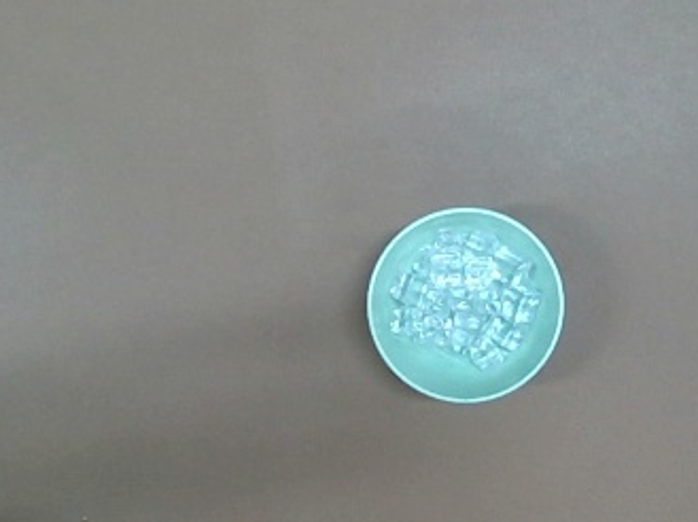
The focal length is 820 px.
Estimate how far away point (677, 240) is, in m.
0.60
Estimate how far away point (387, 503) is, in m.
0.64
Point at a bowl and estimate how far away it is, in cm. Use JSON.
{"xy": [467, 310], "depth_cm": 58.8}
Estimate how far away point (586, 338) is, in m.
0.62
